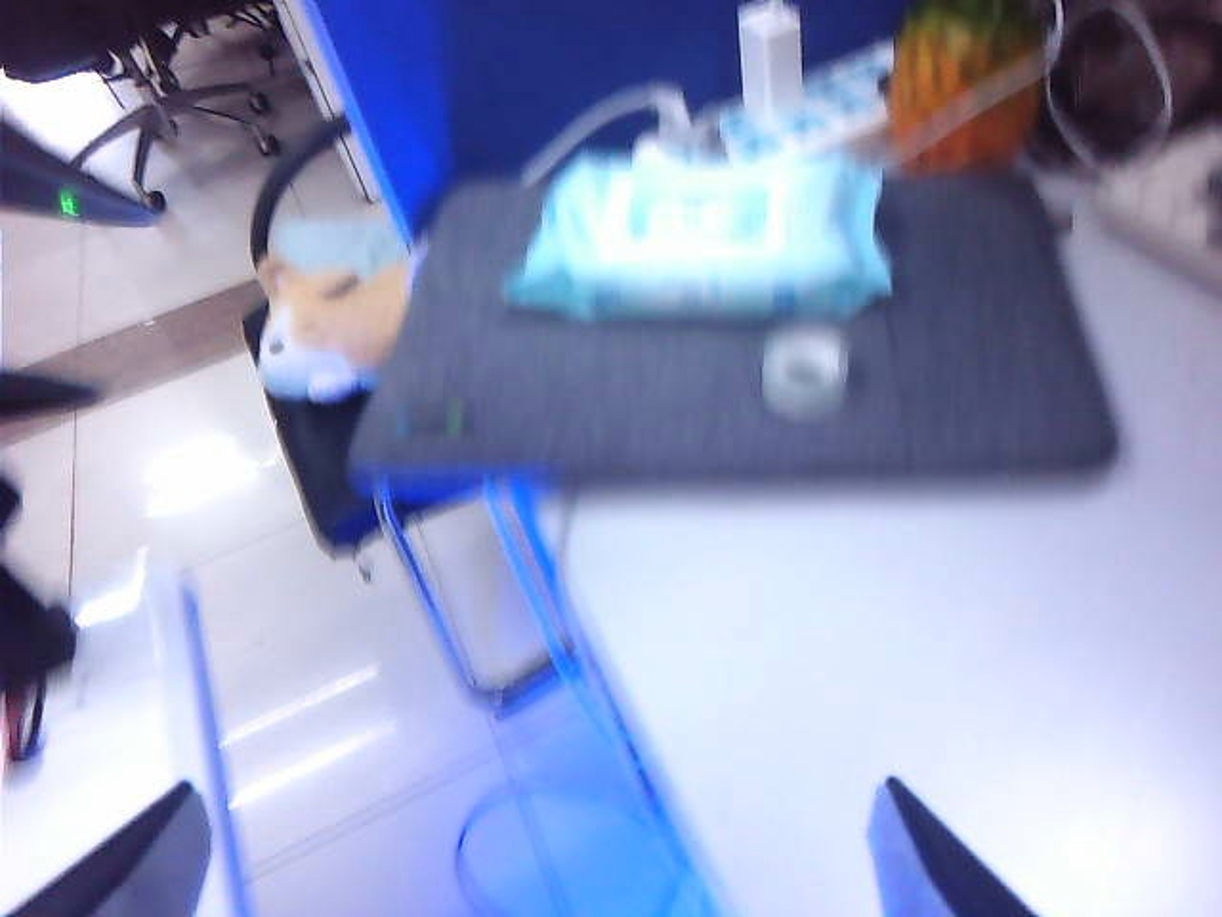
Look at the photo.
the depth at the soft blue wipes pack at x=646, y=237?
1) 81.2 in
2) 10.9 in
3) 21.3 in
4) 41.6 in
3)
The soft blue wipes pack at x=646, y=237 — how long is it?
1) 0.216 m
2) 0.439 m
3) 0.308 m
1)
